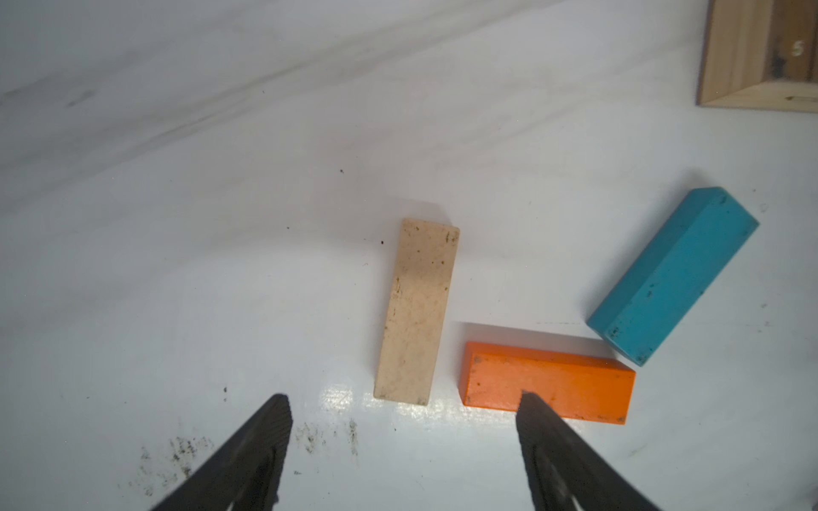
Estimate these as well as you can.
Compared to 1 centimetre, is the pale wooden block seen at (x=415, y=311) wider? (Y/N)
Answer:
Y
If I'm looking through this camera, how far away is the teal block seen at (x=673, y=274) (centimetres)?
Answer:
14.6 centimetres
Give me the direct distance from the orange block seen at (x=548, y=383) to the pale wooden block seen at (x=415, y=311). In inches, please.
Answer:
3.1 inches
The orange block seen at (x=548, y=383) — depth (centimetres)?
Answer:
15.1 centimetres
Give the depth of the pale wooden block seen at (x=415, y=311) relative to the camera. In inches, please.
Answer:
5.7 inches
